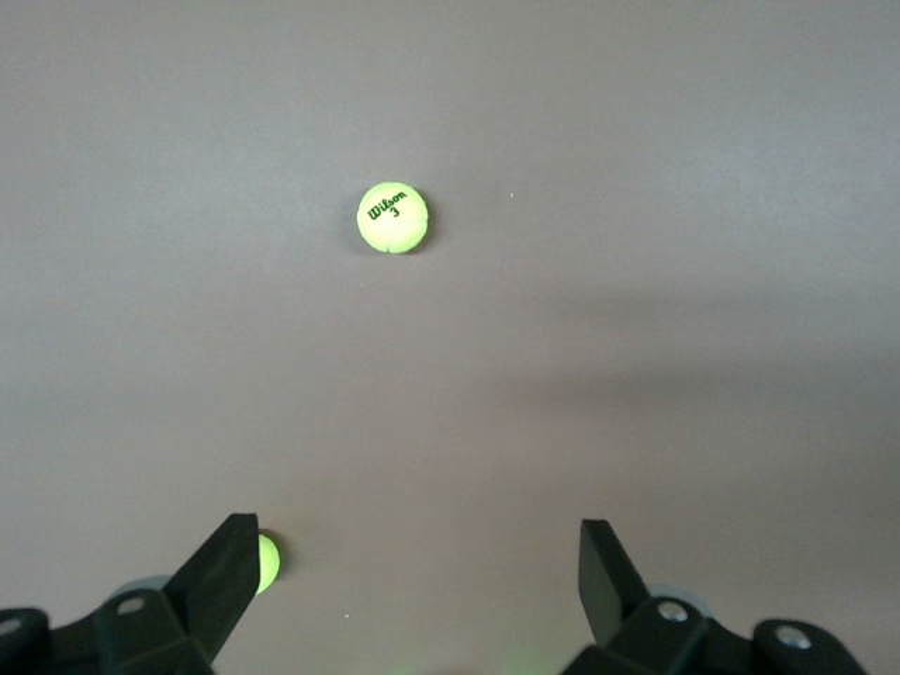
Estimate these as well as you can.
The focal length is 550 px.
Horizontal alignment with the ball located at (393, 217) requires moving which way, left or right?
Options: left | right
left
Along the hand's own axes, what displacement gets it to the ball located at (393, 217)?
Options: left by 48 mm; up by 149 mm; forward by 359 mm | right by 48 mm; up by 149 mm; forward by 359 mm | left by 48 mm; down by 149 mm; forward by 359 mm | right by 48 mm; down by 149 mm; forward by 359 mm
left by 48 mm; up by 149 mm; forward by 359 mm
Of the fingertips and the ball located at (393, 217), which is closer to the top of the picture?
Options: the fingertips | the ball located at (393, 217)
the ball located at (393, 217)
